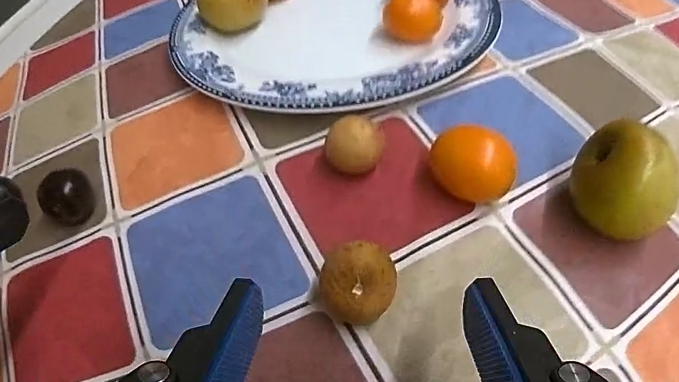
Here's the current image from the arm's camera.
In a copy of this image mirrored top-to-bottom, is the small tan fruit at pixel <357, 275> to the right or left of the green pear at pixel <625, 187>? Left.
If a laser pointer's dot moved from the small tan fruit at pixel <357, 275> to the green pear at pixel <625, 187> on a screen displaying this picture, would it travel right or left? Right.
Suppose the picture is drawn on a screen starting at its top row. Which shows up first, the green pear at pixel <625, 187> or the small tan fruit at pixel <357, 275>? The green pear.
